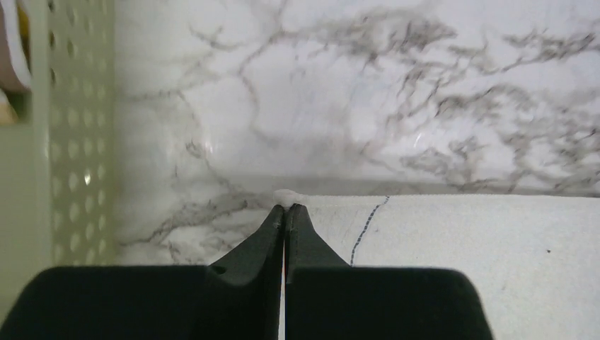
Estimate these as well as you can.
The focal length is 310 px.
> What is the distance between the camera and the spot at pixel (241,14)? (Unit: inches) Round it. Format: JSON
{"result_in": 8}
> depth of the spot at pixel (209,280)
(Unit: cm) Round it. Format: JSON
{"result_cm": 3}
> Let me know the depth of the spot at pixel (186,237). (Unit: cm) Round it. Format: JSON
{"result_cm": 21}
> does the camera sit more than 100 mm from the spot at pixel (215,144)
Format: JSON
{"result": true}
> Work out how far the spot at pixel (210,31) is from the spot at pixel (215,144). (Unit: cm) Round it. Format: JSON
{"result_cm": 7}
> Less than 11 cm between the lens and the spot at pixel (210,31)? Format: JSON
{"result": false}
